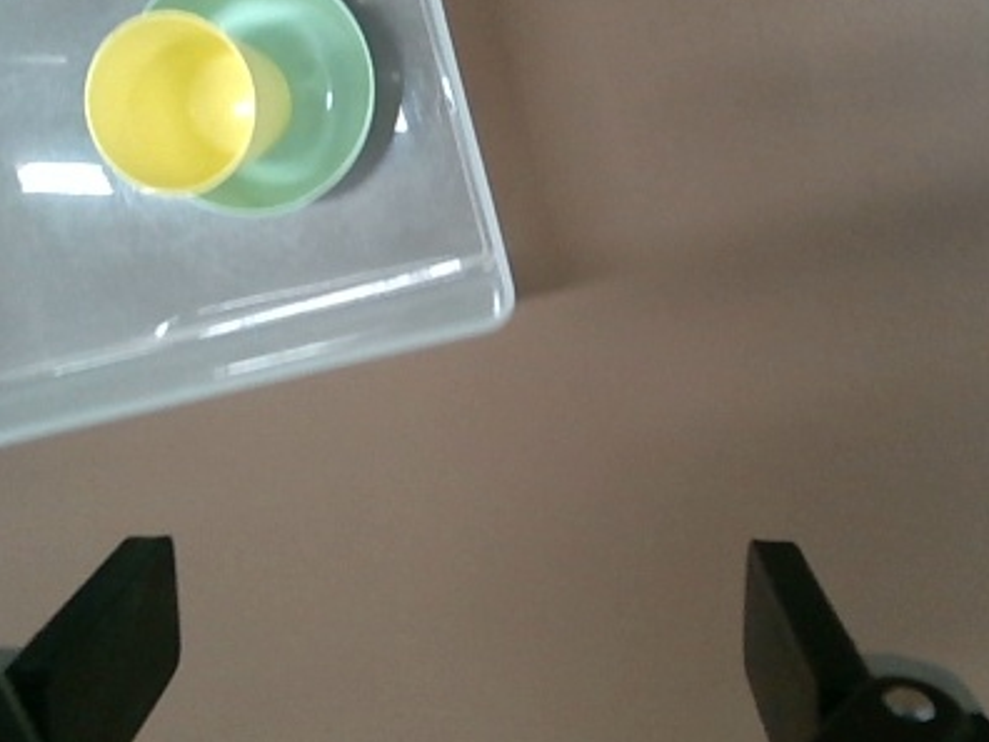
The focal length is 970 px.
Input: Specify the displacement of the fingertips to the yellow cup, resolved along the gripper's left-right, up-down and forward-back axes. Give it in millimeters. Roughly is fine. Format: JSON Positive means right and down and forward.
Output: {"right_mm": -153, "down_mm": -98, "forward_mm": 309}
